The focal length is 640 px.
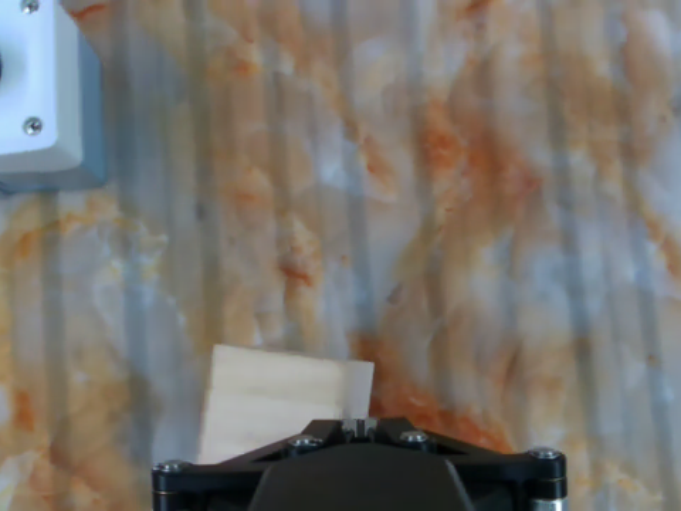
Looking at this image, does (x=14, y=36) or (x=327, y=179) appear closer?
(x=14, y=36)

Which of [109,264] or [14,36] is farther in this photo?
[109,264]

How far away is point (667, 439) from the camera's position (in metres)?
0.351

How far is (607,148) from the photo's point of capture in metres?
0.368

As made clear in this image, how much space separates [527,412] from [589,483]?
0.051m

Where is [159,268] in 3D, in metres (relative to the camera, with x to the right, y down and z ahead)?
(-0.096, 0.007, 0.344)

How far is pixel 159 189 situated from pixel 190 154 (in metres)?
0.025

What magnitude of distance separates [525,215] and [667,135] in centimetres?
9.9

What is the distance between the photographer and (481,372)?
13.72 inches

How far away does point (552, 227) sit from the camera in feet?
1.183

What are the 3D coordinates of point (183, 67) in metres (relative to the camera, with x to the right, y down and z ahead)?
(-0.086, -0.103, 0.357)

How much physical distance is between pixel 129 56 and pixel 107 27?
20mm

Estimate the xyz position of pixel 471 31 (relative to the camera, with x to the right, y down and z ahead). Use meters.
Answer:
(0.076, -0.129, 0.370)

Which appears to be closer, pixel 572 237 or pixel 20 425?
pixel 20 425

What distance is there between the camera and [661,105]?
0.373 m

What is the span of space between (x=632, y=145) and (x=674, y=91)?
44 mm

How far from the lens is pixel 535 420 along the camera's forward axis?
348mm

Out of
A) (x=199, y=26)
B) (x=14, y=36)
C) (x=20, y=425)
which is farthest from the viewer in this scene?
(x=199, y=26)

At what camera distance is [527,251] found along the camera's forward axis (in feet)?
1.174

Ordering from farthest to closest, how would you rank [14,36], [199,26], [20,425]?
[199,26], [20,425], [14,36]

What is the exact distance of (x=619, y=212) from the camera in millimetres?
364

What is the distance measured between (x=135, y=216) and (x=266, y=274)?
0.248ft

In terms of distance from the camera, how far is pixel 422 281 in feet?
1.155
